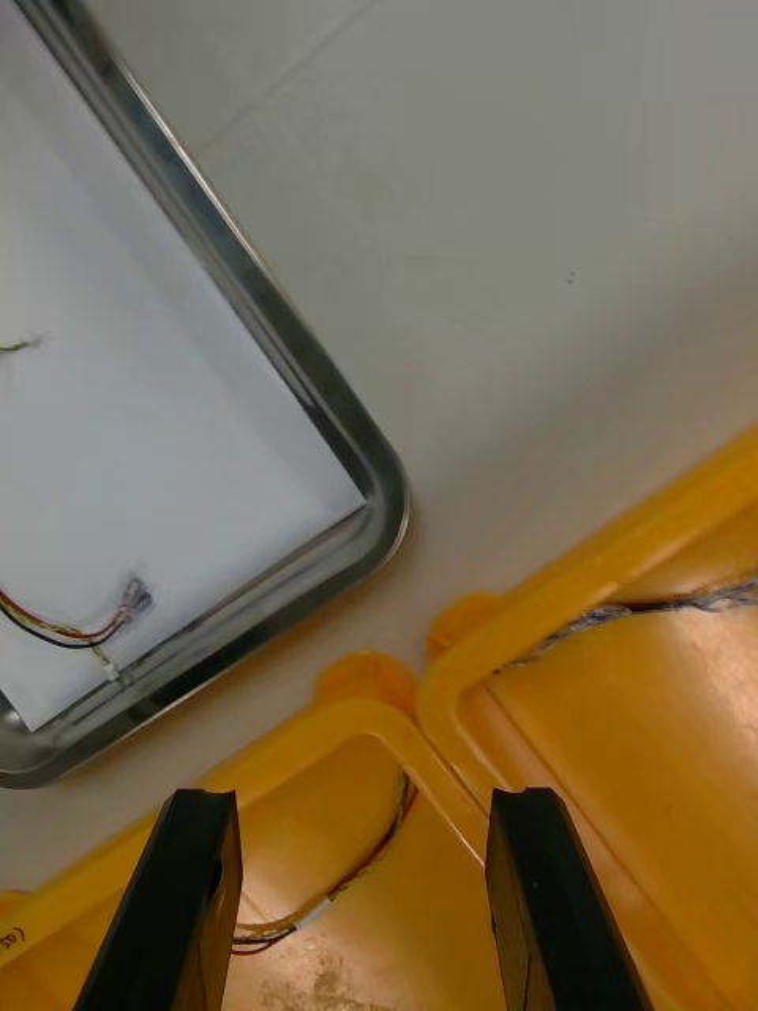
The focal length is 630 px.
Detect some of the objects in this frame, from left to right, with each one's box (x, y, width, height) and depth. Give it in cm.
1. yellow plastic bin: [0, 656, 504, 355], 33.0 cm
2. metal tray: [0, 0, 409, 788], 27.7 cm
3. white paper sheet: [0, 0, 363, 730], 29.0 cm
4. wire harness: [0, 577, 153, 101], 30.5 cm
5. wire harness: [232, 772, 185, 184], 33.4 cm
6. black cable: [234, 927, 61, 19], 33.4 cm
7. black cable: [234, 932, 60, 17], 33.3 cm
8. yellow plastic bin: [418, 430, 340, 581], 30.2 cm
9. wire harness: [493, 575, 265, 98], 28.6 cm

